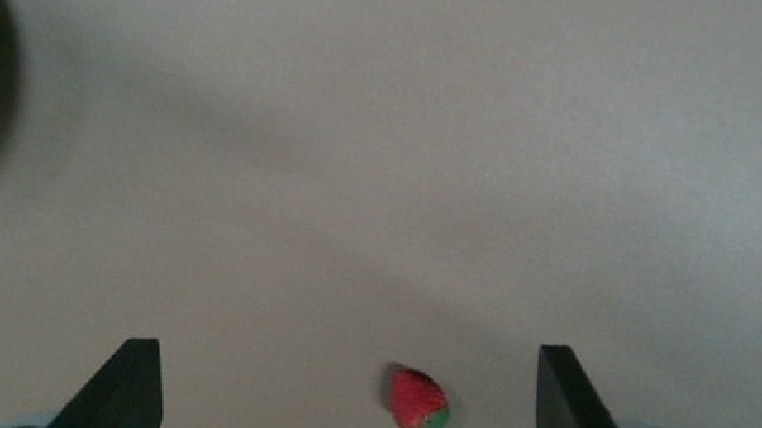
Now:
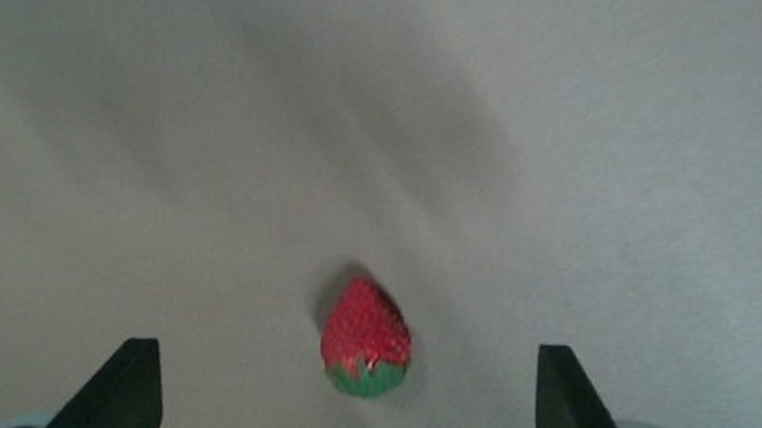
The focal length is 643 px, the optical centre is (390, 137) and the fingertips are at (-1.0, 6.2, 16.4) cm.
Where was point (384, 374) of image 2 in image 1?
[434, 420]
